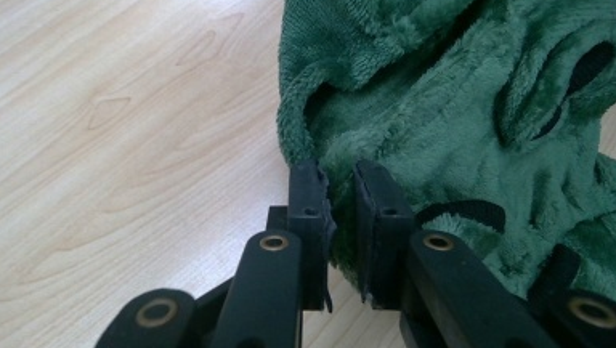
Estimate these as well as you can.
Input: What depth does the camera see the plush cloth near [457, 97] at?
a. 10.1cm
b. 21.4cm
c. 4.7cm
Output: a
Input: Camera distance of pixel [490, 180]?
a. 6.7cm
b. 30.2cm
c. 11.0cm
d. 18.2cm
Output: c
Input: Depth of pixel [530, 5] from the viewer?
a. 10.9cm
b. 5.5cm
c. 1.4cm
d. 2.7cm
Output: a
